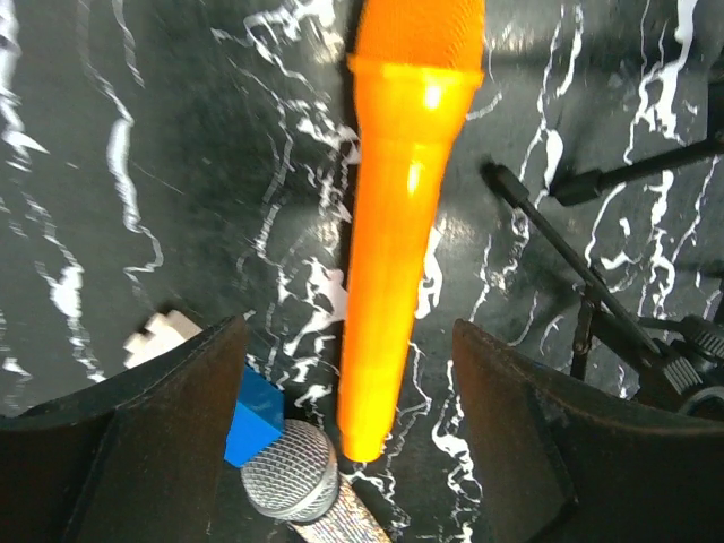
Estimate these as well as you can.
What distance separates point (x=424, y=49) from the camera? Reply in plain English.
The estimated depth of point (x=424, y=49) from the camera is 14.3cm.

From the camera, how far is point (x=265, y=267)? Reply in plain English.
Point (x=265, y=267) has a depth from the camera of 22.0cm.

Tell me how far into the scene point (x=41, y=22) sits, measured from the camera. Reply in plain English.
The camera sees point (x=41, y=22) at a depth of 16.4cm.

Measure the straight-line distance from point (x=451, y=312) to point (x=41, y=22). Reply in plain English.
Straight-line distance, point (x=451, y=312) to point (x=41, y=22): 22.3cm.

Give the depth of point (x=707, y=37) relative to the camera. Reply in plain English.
The z-distance from the camera to point (x=707, y=37) is 20.2cm.

